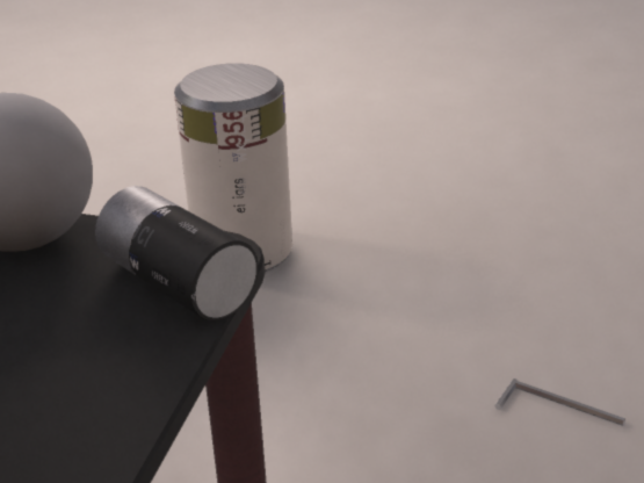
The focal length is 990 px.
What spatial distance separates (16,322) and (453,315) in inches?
13.38

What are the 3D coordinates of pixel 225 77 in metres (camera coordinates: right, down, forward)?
(-0.058, -0.100, 0.605)

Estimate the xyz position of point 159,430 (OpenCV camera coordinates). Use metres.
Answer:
(-0.043, 0.050, 0.263)

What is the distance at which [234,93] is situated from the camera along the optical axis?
0.584m

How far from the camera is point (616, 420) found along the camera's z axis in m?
0.512

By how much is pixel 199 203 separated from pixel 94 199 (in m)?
0.146

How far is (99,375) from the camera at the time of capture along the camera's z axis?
11.15 inches

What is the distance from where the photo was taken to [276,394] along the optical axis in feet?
1.779

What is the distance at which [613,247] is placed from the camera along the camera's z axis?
0.656 m

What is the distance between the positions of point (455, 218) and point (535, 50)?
330mm

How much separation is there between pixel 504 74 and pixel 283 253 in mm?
362

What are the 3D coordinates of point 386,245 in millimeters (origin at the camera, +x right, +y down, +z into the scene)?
(44, 3, 666)

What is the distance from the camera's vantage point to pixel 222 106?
57.4 centimetres

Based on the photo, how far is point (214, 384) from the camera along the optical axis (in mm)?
345

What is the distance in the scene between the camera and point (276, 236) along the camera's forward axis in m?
0.631

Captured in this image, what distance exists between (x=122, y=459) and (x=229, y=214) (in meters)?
0.363

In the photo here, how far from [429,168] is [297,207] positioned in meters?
0.113

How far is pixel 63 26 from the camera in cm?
104.2
